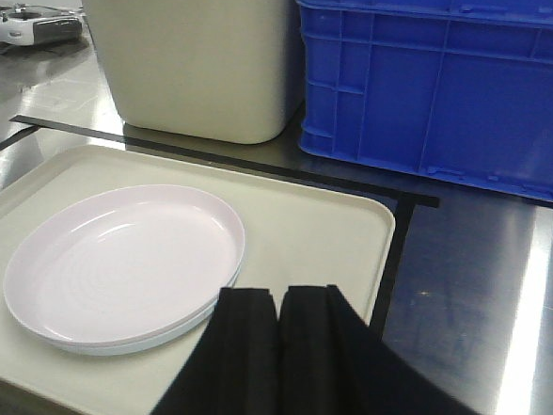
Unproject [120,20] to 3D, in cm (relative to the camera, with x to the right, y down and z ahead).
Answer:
(-16.6, -20.0, 49.8)

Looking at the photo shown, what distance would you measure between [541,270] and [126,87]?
0.47m

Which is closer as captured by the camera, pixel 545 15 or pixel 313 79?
pixel 545 15

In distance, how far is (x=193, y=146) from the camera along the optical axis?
55.9 cm

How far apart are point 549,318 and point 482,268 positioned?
0.06m

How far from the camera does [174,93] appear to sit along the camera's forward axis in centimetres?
53.6

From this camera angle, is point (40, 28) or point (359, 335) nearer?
point (359, 335)

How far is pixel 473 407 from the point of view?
29.5 cm

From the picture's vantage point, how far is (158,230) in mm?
426

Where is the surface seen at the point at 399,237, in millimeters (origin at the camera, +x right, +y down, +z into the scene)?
(109, 27, 419)

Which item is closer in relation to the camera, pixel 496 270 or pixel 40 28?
pixel 496 270

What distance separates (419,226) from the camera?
430 millimetres

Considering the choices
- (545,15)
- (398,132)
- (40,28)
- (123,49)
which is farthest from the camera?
(40,28)

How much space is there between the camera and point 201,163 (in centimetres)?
52.9

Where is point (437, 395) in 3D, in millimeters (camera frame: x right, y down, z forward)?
(26, 30, 75)

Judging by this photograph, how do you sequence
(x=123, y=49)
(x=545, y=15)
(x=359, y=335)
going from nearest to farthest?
(x=359, y=335) < (x=545, y=15) < (x=123, y=49)

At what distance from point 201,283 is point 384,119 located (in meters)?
0.25

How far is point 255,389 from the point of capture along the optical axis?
80 millimetres

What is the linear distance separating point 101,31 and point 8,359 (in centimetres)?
35.6

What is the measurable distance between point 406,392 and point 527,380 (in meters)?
0.29

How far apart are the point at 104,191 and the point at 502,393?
0.40 metres

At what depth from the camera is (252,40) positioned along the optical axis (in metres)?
0.47

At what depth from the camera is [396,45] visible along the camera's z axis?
0.42 meters
